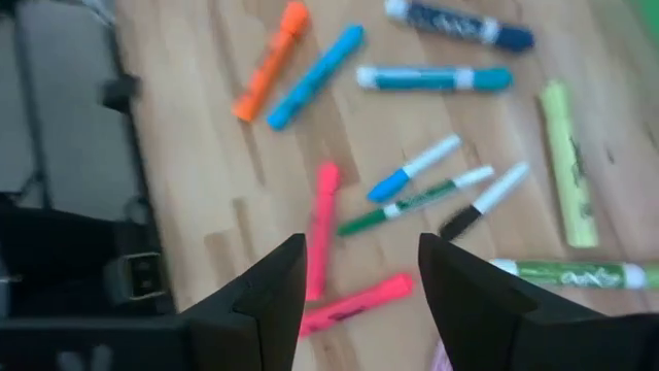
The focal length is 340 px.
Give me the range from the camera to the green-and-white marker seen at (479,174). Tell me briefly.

The green-and-white marker seen at (479,174) sits 26.2 cm from the camera.

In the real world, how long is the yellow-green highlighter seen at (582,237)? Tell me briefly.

End to end, the yellow-green highlighter seen at (582,237) spans about 11.9 cm.

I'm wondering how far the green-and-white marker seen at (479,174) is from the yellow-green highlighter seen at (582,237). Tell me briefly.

The yellow-green highlighter seen at (582,237) and the green-and-white marker seen at (479,174) are 8.0 cm apart.

